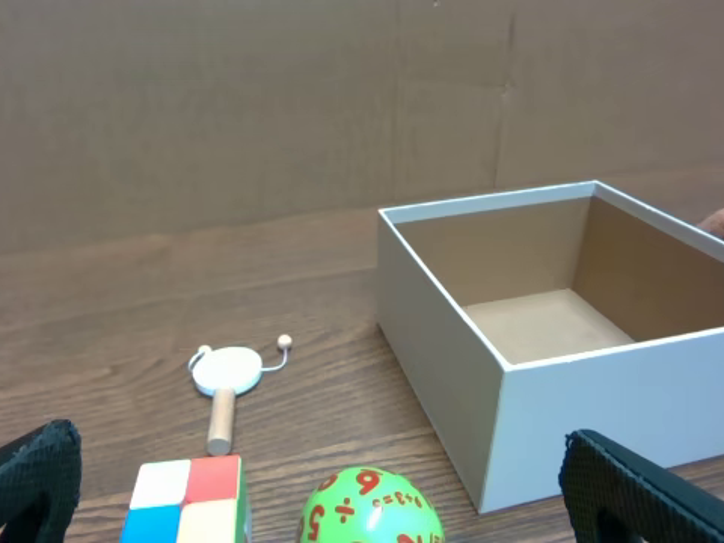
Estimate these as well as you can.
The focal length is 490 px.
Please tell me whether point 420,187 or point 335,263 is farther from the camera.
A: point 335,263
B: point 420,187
B
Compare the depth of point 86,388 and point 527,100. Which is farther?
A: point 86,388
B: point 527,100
B
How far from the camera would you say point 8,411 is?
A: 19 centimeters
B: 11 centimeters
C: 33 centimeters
C
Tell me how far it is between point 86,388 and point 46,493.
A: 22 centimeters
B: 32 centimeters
B
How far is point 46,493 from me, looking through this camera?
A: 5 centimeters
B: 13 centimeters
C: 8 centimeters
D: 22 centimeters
C
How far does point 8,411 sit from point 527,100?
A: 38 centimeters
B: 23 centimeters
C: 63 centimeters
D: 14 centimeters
C
